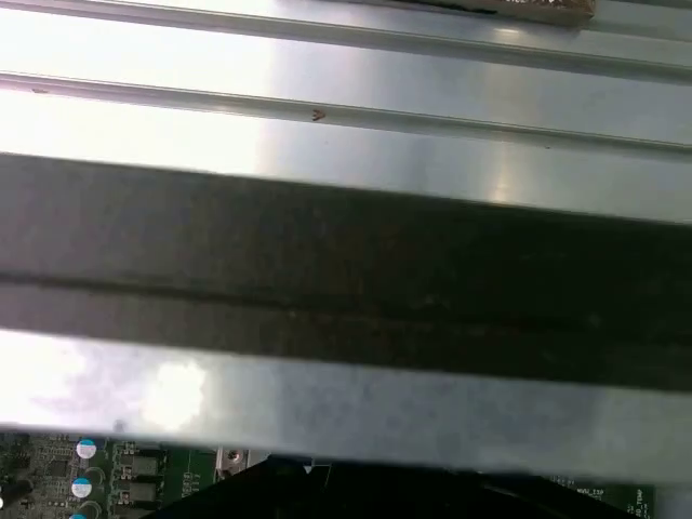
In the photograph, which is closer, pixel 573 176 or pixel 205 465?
pixel 205 465

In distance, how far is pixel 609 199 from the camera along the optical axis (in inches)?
8.26

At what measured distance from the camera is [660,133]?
0.21 m

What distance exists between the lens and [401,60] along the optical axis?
0.21 metres

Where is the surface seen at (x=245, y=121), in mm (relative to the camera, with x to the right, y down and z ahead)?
(-47, -69, 207)

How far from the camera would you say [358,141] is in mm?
208

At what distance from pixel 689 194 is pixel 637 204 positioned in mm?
27

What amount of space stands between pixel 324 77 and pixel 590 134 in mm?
133

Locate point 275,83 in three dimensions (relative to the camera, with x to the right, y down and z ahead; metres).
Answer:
(-0.033, -0.087, 0.206)

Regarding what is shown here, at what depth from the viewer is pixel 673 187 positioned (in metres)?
0.21

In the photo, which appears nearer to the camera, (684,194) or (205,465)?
(205,465)

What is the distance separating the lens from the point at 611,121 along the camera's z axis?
0.688ft

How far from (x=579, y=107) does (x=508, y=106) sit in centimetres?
3.5

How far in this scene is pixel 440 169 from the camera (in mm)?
208

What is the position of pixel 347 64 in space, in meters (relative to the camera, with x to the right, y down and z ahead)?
(0.002, -0.097, 0.208)

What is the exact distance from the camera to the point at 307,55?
0.21 meters

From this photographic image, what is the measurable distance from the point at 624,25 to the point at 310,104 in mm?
162

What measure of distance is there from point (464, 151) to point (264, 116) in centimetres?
9.9

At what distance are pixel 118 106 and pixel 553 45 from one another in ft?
0.70

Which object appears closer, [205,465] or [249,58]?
[205,465]

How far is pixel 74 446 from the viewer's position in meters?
0.17
